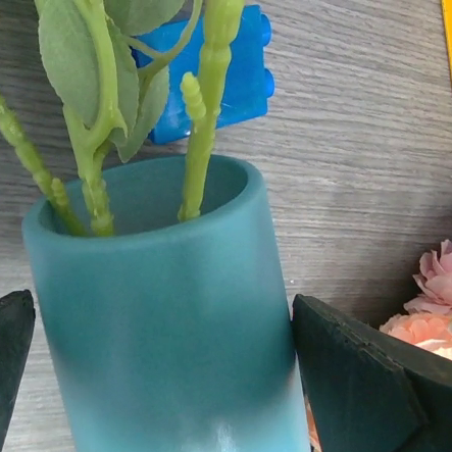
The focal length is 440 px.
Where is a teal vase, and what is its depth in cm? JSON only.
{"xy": [163, 305], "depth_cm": 10.2}
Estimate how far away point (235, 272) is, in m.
0.107
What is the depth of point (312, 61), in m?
0.169
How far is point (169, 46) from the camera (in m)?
0.129
